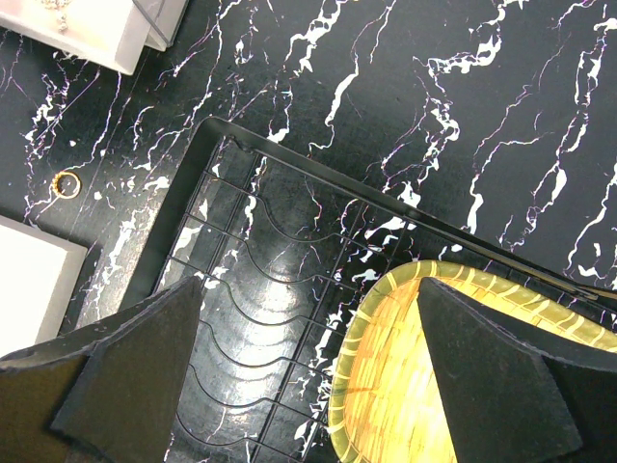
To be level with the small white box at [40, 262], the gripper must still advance 9.3 cm.
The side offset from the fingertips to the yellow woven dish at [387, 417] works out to 5.8 cm to the right.
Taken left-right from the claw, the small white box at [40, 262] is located 21.2 cm to the left.
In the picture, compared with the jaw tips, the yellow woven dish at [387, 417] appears lower.
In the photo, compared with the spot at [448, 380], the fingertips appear higher.
